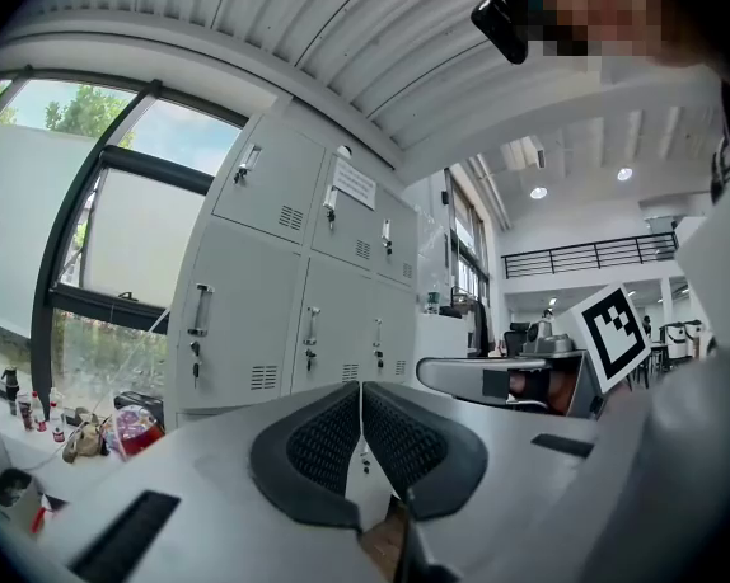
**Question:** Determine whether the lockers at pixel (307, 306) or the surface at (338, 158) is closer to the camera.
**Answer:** the lockers at pixel (307, 306)

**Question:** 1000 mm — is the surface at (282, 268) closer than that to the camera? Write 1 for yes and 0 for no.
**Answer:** 1

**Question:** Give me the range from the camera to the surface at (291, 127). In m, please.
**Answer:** 0.52 m

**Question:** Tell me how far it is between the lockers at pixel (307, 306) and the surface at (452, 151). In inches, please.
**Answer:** 68 in

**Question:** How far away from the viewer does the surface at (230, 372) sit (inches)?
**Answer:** 14 in

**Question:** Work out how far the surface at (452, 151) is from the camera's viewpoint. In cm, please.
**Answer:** 134 cm

